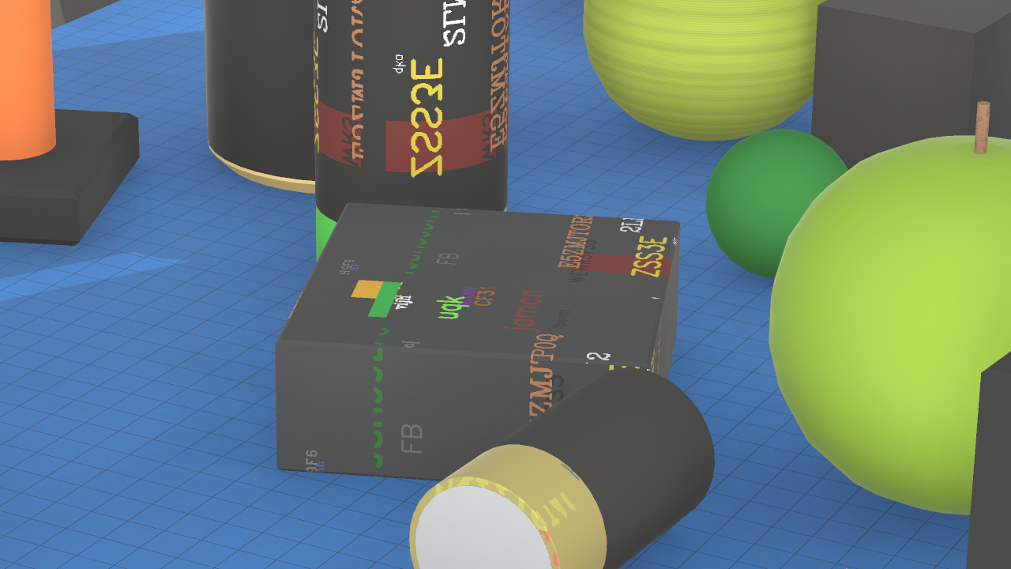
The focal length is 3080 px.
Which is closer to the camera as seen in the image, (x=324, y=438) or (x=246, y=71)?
(x=324, y=438)

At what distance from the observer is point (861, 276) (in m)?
0.595

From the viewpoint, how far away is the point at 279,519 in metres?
0.620

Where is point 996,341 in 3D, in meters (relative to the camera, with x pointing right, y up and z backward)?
(0.093, -0.011, -0.584)

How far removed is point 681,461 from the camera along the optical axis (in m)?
0.597

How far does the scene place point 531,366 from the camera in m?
0.625

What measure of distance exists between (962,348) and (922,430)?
1.9 centimetres

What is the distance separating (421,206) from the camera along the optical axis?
70.5 cm

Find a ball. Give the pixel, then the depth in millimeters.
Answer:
(767,194), 726 millimeters

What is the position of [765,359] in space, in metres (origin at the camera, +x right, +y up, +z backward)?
(0.059, -0.017, -0.700)

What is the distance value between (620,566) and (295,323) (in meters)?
0.094

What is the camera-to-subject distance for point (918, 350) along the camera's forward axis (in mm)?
588

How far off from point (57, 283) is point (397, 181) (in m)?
0.087

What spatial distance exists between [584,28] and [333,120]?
129mm

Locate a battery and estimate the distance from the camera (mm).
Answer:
(573, 483), 570 mm

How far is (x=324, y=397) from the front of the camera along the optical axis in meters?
0.634

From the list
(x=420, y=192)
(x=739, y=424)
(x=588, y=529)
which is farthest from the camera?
(x=420, y=192)

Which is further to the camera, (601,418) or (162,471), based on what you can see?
(162,471)

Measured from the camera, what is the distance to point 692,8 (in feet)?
2.635
